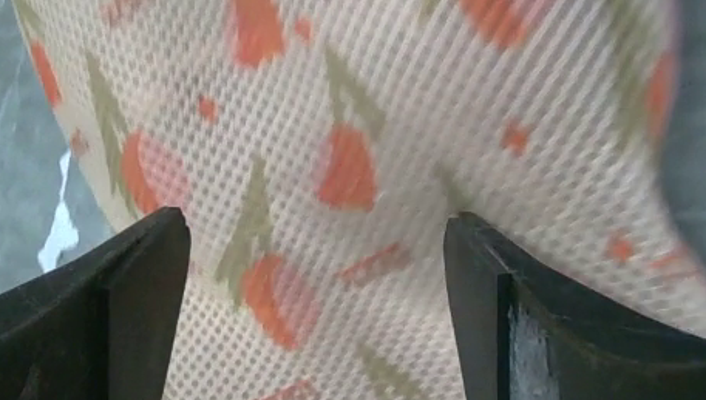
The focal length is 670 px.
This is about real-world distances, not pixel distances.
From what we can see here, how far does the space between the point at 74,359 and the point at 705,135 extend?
0.483 feet

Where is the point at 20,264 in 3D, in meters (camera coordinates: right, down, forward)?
(-0.141, 0.027, 0.283)

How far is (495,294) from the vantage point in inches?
3.91

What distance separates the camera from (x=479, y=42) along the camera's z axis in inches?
5.47

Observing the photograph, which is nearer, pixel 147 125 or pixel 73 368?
pixel 73 368

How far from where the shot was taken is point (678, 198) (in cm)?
16.8

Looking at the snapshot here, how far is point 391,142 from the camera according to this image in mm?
154

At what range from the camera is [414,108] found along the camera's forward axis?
149 millimetres

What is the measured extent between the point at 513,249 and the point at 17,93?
224mm

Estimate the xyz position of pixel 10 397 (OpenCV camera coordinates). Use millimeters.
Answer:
(-36, 21, 71)

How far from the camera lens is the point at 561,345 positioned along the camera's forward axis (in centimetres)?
7.6

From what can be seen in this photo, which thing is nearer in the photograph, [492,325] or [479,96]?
[492,325]

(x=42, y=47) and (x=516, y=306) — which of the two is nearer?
(x=516, y=306)

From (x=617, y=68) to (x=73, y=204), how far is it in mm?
209

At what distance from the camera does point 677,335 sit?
0.259ft

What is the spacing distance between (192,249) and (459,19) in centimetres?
9.4

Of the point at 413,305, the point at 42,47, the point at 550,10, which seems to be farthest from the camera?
the point at 42,47

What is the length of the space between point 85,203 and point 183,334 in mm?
97

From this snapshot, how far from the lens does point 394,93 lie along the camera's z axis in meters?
0.15

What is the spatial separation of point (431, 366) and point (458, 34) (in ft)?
0.27

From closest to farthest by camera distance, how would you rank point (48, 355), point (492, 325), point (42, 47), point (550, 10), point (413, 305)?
1. point (48, 355)
2. point (492, 325)
3. point (550, 10)
4. point (413, 305)
5. point (42, 47)

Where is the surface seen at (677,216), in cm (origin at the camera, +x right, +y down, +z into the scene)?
(8.1, 0.4, 17.0)

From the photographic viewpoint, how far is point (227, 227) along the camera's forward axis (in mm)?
176
